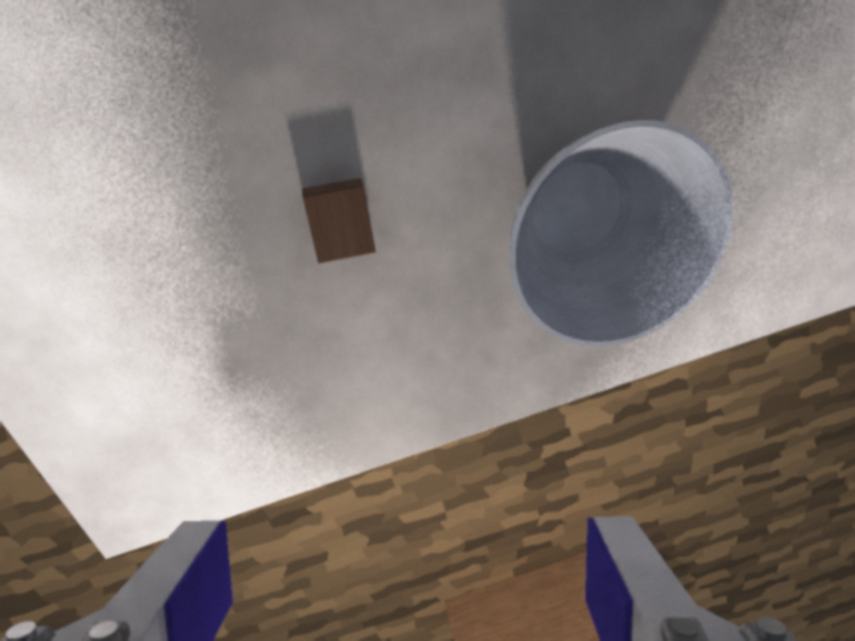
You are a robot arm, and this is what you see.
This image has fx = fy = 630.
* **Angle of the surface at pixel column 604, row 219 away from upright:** 90 deg
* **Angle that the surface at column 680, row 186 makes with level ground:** 63 deg
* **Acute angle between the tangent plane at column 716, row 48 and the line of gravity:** 90 deg
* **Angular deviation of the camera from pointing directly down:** 29 deg
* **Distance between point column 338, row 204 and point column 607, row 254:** 19.0 centimetres
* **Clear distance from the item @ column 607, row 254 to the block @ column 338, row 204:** 8.7 centimetres
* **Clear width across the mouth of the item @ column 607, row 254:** 13.3 centimetres
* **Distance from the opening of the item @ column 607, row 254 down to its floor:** 6.9 centimetres
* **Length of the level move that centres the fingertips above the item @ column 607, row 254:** 16.4 centimetres
